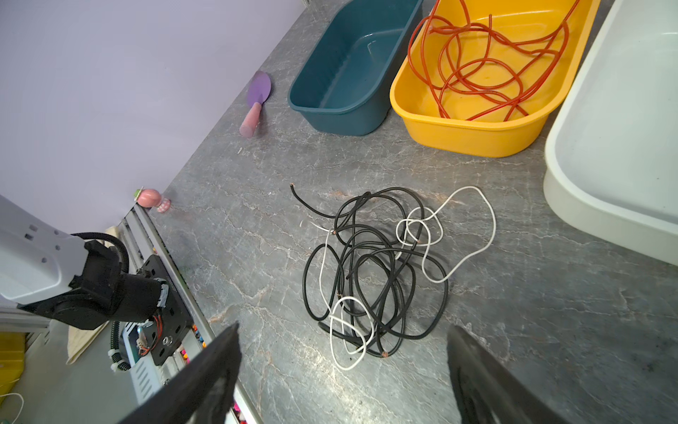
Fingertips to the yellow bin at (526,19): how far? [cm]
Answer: Distance from the claw tips to the yellow bin at (526,19) is estimated at 43.1 centimeters.
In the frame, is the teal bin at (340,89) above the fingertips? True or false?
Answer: True.
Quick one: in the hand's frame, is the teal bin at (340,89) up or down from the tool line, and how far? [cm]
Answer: For the arm to point straight at the teal bin at (340,89), its up/down shift in the gripper's own frame is 6.8 centimeters up.
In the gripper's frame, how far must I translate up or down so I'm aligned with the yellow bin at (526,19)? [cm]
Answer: The gripper's vertical error to the yellow bin at (526,19), expressed in its own frame, is 15.0 centimeters up.
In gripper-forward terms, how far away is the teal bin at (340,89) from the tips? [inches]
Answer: Along where the gripper points, the separation between its tips and the teal bin at (340,89) is 16.2 inches.
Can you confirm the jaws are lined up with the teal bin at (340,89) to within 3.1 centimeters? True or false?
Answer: false
